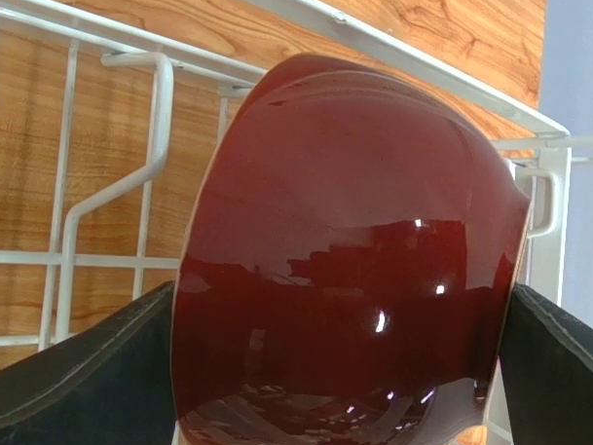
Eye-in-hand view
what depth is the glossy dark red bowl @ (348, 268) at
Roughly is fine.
12 cm.
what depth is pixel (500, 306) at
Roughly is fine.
13 cm.
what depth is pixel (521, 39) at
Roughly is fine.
45 cm.
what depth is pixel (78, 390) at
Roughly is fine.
9 cm.
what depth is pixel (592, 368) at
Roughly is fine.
9 cm.
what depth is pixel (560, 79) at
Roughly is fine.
53 cm.
